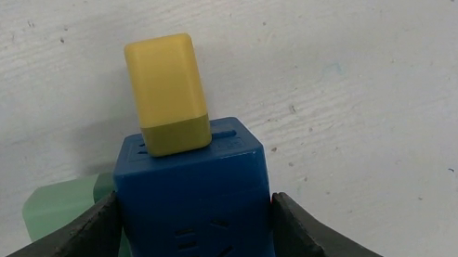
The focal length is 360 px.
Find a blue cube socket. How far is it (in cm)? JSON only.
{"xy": [196, 208], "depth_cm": 13.5}
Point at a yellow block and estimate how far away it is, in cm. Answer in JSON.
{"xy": [161, 63], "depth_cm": 13.1}
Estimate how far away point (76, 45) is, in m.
0.206
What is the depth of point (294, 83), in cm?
23.4
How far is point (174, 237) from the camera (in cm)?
13.7
